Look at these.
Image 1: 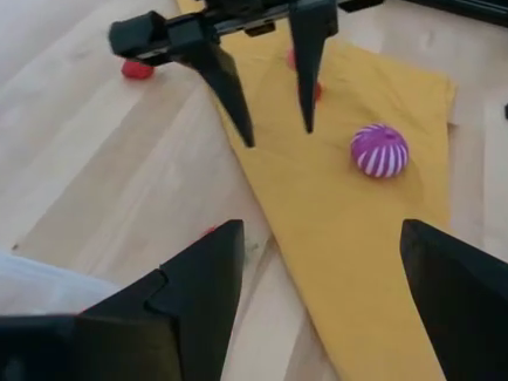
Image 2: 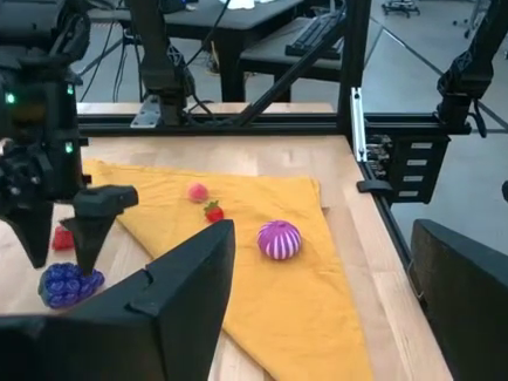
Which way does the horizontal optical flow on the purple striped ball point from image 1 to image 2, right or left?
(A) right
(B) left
B
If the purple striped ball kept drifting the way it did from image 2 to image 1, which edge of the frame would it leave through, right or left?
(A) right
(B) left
A
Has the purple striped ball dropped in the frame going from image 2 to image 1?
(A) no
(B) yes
A
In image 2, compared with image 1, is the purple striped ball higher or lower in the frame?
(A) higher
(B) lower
B
